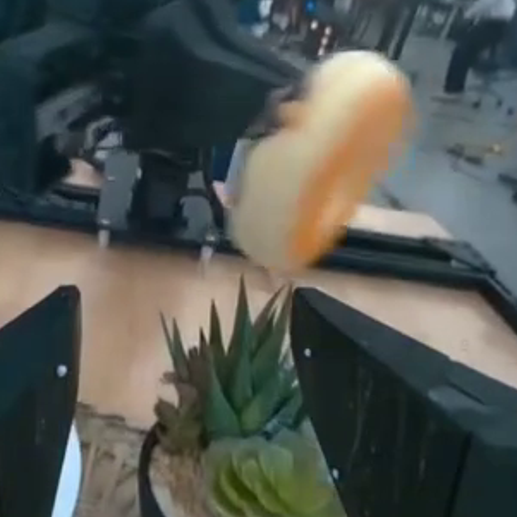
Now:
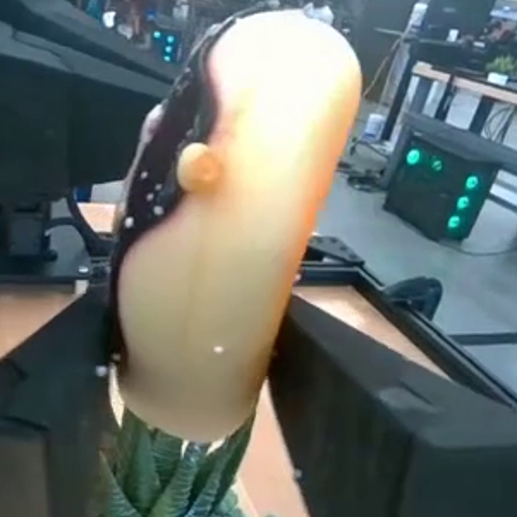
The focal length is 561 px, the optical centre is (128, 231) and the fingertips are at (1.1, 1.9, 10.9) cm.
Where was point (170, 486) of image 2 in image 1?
[261, 395]
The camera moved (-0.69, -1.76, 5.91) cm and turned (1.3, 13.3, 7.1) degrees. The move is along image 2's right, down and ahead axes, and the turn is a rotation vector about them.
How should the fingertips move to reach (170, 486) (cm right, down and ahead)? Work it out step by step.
In image 1: (261, 395)
Lens distortion: small
Without the rotation = (261, 395) rotated by (-1.3, -13.3, -7.1) degrees = (148, 394)
Shift in y = 394 - 486 = -92 px
Pixels from centre = 394 - 231 = 163 px
Depth = (focal length * move down - pixels from centre * move ahead) / shift = (561 * (-1.76) - 163 * 5.91) / (-92) = (-987.36 - 963.33) / (-92) = -1950.69 / (-92) = 21.2 cm
Right of the camera = (x - centre x) * depth / focal length = (170 - 128) * 21.2 / 561 = 1.6 cm
Down from the camera = (y - centre y) * depth / focal length = (486 - 231) * 21.2 / 561 = 9.6 cm
From the fingertips = (right, down, depth) - fingertips = (1.6, 9.6, 21.2) - (1.1, 1.9, 10.9) = (0.5, 7.7, 10.3) cm
Would the fingertips close on that exact spot? no
